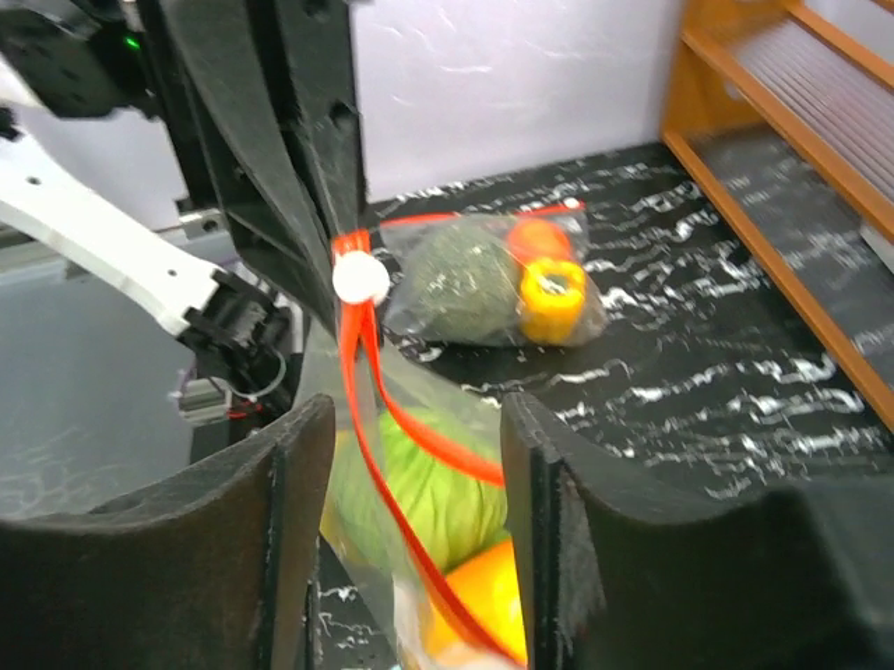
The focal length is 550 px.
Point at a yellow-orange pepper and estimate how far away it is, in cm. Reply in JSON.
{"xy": [553, 285], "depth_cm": 54.3}
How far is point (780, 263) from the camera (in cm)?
59.4
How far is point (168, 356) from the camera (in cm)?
66.8
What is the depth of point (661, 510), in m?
0.067
